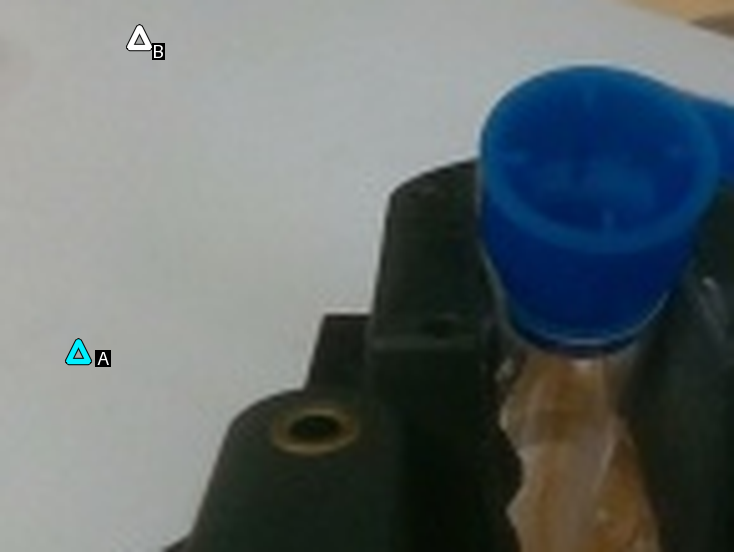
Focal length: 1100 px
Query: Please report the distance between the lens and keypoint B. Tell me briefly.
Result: I'd say 33 cm.
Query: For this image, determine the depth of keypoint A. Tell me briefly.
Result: Estimated at 26 cm.
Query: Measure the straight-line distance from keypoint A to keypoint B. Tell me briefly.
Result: 11 cm
